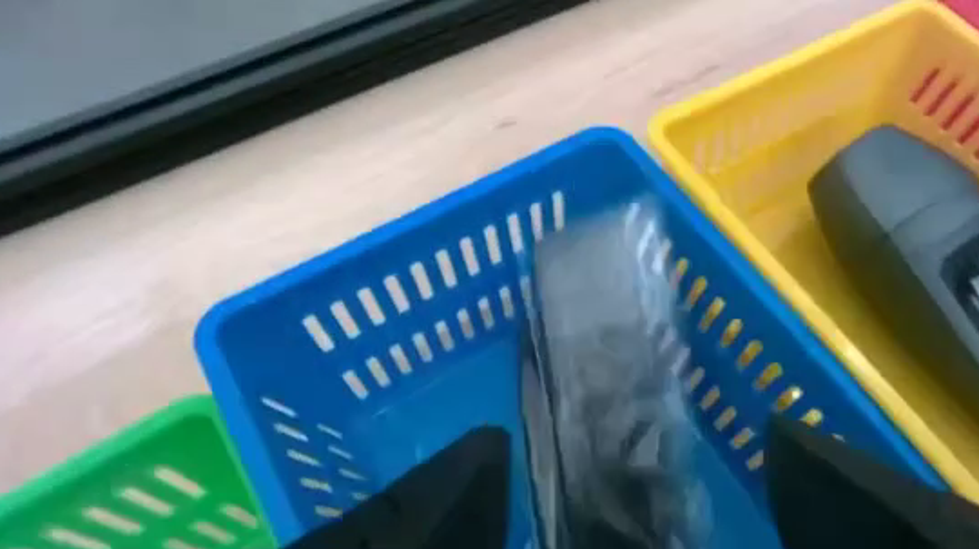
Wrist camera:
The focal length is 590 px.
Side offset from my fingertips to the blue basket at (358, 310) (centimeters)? left: 6.5
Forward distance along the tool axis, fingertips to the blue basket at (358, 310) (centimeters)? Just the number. 4.1
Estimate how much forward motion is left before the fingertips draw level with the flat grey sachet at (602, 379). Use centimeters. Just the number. 2.7
